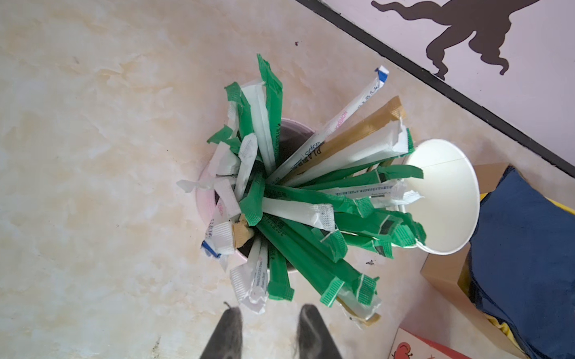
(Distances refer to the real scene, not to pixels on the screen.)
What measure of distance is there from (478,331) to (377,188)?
45.8 cm

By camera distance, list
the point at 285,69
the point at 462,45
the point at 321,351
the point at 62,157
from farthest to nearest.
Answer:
1. the point at 462,45
2. the point at 285,69
3. the point at 62,157
4. the point at 321,351

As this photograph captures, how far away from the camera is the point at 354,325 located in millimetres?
389

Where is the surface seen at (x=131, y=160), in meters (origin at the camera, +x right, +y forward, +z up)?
(-0.176, 0.294, 0.020)

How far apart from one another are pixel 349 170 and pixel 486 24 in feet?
1.25

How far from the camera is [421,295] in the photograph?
43.5 centimetres

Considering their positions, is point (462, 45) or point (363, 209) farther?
point (462, 45)

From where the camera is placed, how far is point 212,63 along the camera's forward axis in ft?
1.10

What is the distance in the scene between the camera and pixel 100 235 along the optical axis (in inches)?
10.98

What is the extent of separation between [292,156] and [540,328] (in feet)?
1.56

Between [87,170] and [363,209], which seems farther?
[87,170]

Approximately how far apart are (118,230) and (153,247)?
0.04 meters

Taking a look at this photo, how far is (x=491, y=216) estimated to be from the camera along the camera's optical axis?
445 mm

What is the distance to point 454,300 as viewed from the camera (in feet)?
1.42

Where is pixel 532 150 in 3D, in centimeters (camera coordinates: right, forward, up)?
(49.8, 59.1, 5.6)

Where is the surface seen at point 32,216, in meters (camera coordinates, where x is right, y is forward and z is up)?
(-0.259, 0.257, -0.035)

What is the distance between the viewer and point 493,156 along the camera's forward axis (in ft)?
1.70

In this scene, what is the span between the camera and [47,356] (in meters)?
0.26

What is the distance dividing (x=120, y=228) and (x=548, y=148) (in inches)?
31.69

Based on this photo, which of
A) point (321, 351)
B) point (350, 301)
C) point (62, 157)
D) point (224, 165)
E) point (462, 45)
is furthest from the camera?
point (462, 45)

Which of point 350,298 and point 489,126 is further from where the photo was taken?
point 489,126

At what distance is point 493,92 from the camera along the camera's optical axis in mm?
514

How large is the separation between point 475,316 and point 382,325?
14.5cm
